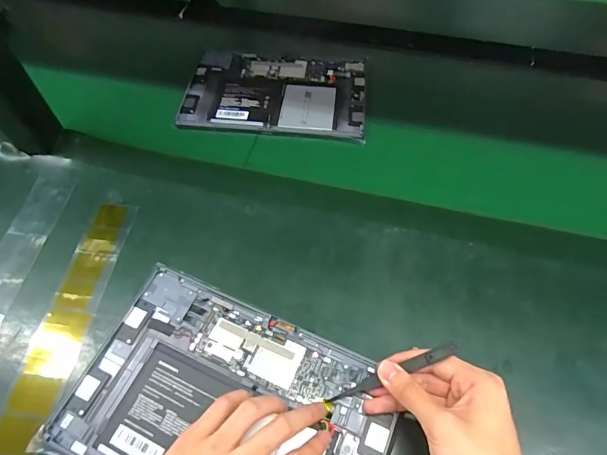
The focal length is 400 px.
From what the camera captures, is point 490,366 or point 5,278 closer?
point 490,366

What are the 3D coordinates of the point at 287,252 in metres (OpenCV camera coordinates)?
(-0.017, 0.026, 0.433)

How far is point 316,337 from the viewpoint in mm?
362

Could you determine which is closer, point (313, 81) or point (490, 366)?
point (490, 366)

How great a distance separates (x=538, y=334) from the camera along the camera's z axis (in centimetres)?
38.3

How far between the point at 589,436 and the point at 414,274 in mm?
196

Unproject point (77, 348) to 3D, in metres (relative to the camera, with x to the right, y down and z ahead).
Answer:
(-0.218, 0.116, 0.386)

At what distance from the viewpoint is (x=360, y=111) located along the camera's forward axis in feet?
1.798

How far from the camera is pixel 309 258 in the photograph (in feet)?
1.409

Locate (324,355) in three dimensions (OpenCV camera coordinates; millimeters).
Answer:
(19, 113, 355)

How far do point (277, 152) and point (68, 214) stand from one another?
258 mm

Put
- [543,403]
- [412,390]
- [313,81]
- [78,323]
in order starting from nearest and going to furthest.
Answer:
[412,390] < [543,403] < [78,323] < [313,81]

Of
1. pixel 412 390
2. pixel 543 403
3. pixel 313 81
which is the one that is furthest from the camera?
pixel 313 81

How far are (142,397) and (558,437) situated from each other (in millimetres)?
354

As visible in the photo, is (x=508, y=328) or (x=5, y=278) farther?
(x=5, y=278)

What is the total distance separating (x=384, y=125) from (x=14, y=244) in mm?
465

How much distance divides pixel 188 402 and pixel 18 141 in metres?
0.389

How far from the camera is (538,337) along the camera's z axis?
382mm

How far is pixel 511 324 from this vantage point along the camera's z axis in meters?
0.389

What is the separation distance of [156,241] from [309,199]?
179 millimetres

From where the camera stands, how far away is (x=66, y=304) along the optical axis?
411mm

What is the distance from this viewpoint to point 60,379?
373 millimetres

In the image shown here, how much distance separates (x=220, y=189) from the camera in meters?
0.483
